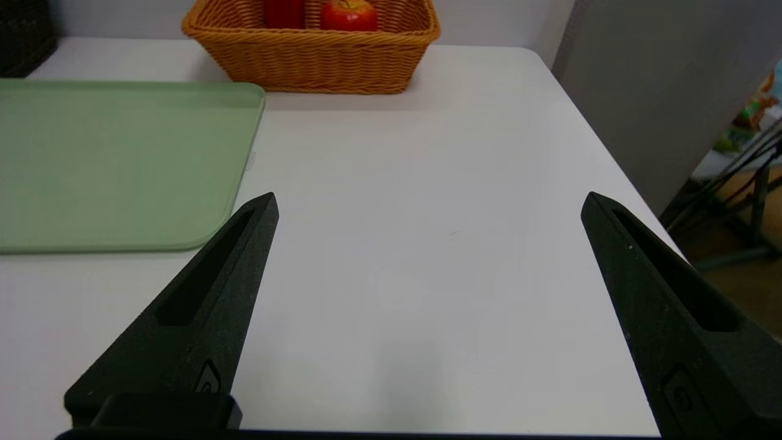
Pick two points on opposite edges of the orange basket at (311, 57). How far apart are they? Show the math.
Physical size ≈ 25.2 cm
Edges: (203, 47), (427, 47)
Size in the image = 427 - 203 = 224 px
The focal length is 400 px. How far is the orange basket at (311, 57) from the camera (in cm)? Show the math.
Distance = focal length × physical size / size in the image = 400 × 25.2 / 224 = 45.0 cm
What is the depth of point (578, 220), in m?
0.37
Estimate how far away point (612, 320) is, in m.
0.30
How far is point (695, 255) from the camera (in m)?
1.50
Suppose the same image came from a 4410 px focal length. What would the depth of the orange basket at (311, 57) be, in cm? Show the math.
Distance = focal length × physical size / size in the image = 4410 × 25.2 / 224 = 496.1 cm
